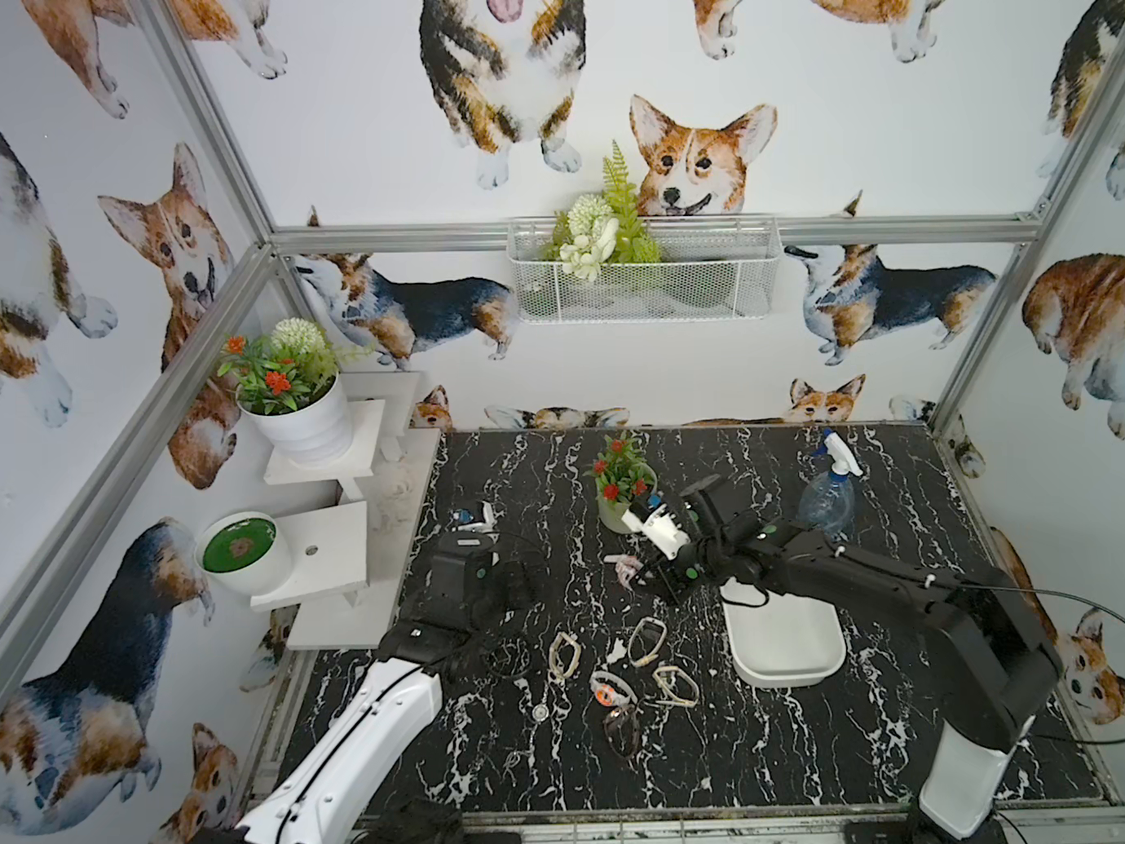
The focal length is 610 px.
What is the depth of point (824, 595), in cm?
61.5
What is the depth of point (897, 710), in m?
0.880
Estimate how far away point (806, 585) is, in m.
0.627
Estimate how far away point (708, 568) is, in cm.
76.5
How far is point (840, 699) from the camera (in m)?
0.890
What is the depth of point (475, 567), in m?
0.636
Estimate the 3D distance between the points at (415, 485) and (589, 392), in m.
0.381
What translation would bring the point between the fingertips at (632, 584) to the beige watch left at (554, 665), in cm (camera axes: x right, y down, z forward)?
-11.6, 12.9, 3.5
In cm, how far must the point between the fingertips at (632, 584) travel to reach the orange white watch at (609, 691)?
15.4
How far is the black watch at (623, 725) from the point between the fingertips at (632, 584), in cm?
20.0
